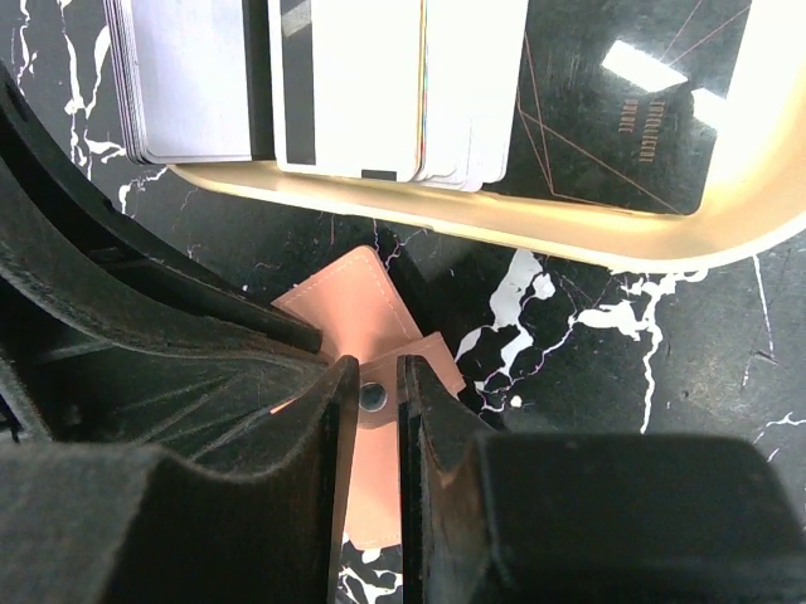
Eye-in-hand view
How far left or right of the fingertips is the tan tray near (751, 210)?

8.8cm right

